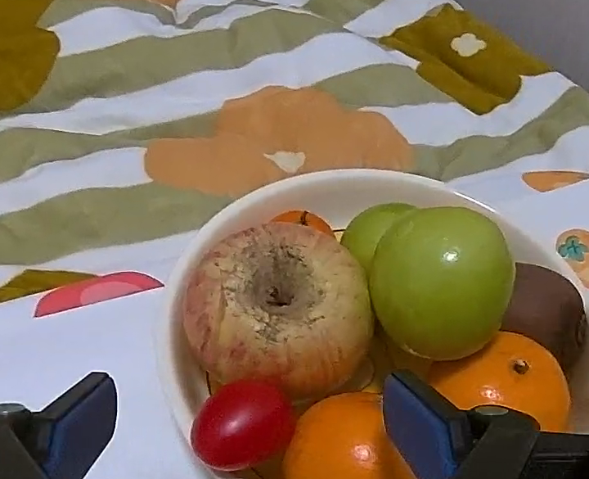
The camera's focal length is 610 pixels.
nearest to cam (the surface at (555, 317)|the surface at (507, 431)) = The surface at (507, 431).
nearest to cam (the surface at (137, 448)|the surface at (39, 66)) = The surface at (137, 448).
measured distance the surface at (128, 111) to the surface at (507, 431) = 66.1cm.
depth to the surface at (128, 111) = 68.9cm.
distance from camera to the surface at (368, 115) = 70.1cm.
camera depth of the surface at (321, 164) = 65.1cm.
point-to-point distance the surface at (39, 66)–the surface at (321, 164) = 38.0cm.
